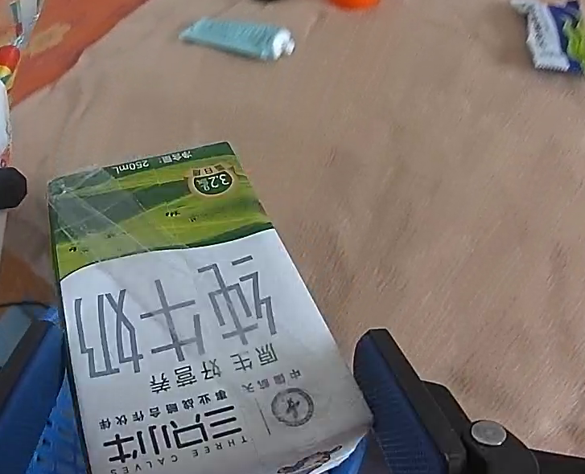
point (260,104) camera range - 340 millimetres
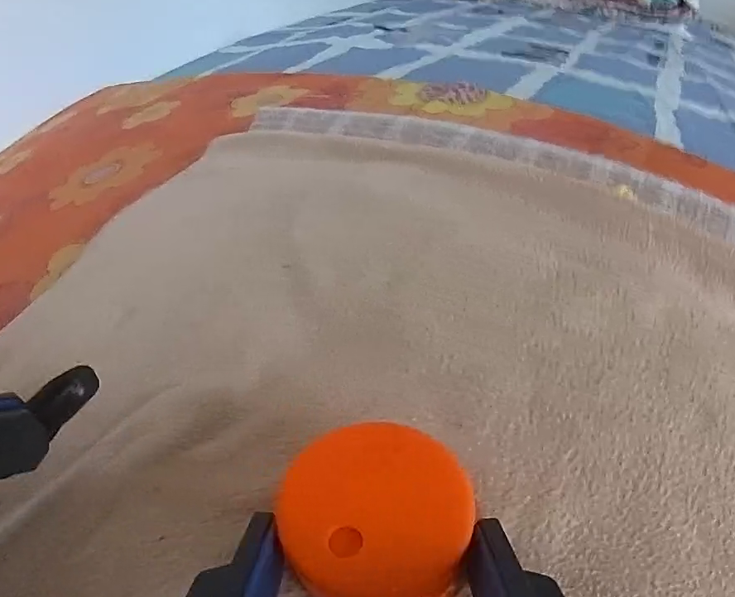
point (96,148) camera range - 429 millimetres
